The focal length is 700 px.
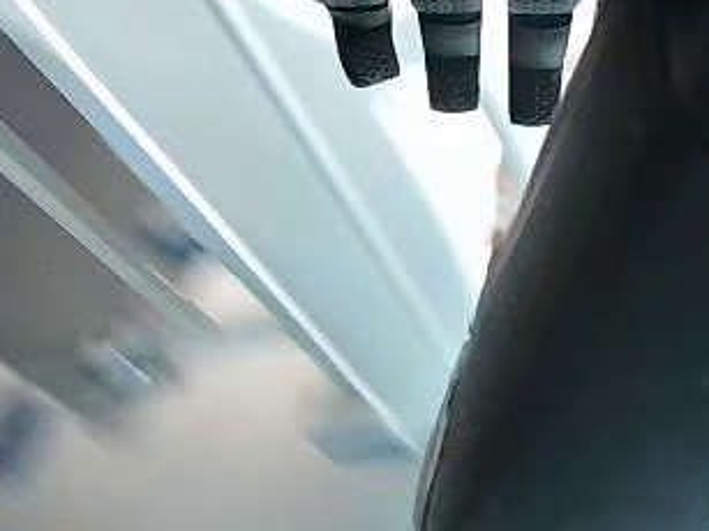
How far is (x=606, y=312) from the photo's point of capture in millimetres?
62

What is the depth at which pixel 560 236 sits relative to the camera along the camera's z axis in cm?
6.3

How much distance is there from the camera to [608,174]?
0.057m

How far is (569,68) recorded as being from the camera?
15.9 centimetres

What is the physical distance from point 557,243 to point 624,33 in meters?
0.020

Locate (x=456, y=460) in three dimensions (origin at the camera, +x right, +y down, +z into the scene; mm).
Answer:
(12, 22, 82)

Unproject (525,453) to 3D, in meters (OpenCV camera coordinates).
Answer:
(0.018, 0.020, 0.074)

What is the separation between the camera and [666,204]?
0.054m

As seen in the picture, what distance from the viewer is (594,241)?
0.060 meters

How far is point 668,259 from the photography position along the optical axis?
0.185ft

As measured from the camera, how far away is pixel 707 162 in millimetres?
50

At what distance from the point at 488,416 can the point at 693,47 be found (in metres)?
0.045

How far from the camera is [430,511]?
0.290ft

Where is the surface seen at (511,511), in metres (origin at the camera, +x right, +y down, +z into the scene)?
(0.017, 0.027, 0.079)
